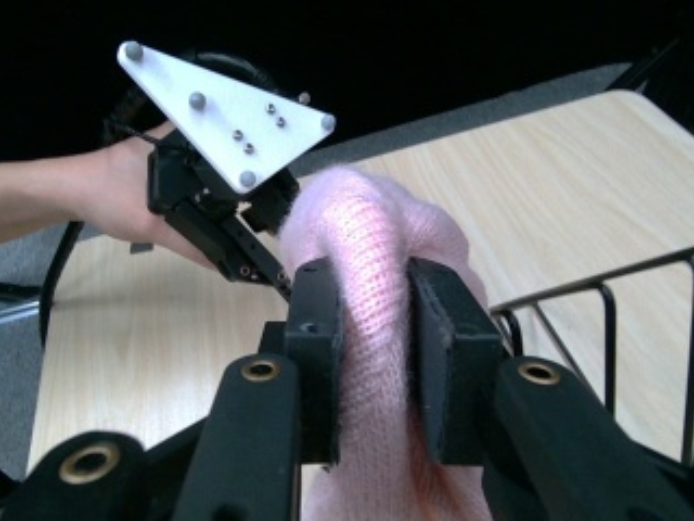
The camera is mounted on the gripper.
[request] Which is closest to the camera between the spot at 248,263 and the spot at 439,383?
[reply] Closer: the spot at 439,383
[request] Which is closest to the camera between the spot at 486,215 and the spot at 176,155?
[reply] Closer: the spot at 176,155
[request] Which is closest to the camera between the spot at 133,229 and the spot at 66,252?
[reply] Closer: the spot at 133,229
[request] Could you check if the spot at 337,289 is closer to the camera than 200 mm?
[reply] Yes
